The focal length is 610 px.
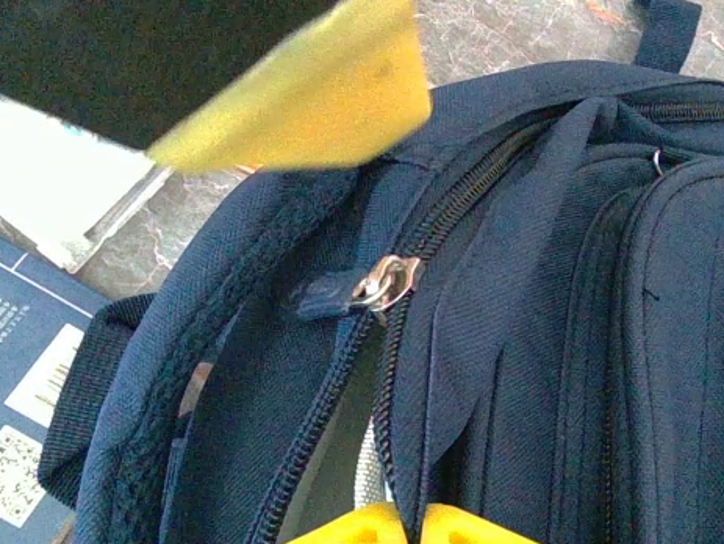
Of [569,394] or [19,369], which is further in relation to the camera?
[19,369]

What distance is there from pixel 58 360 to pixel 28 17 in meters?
0.194

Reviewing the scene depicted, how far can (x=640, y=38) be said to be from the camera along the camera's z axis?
310mm

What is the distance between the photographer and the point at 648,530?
4.49 inches

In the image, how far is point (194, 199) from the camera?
0.857 feet

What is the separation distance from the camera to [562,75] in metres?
0.174

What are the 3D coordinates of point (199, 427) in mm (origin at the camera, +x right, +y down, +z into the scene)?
(-34, 33, 132)

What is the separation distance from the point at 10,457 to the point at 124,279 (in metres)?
0.074

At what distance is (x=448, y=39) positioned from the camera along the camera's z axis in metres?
0.299

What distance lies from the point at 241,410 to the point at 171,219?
14.4 centimetres

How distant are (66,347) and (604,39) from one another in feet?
0.935

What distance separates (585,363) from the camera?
13.3 cm

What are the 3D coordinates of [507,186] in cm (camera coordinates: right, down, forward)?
(3.3, -1.9, 13.7)

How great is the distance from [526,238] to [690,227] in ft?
0.182

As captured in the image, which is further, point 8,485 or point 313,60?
point 8,485

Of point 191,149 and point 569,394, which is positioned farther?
point 569,394

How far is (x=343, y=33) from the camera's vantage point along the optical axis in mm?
62

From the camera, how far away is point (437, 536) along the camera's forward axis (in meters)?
0.077

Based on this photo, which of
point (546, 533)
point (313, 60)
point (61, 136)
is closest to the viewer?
point (313, 60)

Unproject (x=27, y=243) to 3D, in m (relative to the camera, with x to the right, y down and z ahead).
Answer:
(-0.129, -0.011, 0.250)

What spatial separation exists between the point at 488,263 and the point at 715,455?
7.3 centimetres

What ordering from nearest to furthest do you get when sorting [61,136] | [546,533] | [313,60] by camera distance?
[313,60] < [546,533] < [61,136]

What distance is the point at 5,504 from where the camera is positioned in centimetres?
21.0
